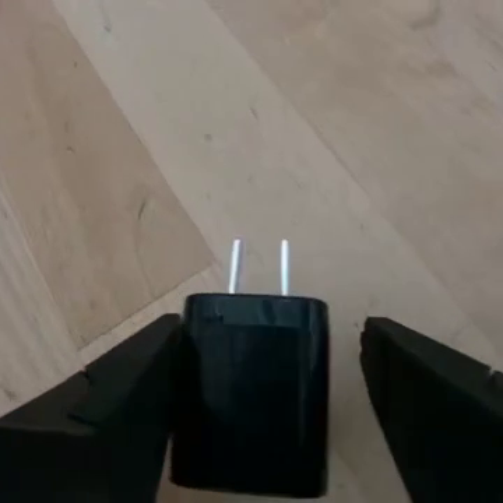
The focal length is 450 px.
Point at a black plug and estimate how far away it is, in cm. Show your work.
Position in the image: (253, 372)
Edges: (181, 366), (327, 369)
Span in the image = sqrt((327 - 181)**2 + (369 - 366)**2) = 146 px
Actual span ~ 3.0 cm
Distance from the camera = focal length * actual span / span in the image = 450 * 3.0 / 146 = 9.2 cm
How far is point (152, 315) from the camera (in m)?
0.129
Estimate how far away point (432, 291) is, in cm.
11.9
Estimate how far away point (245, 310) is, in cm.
9.3
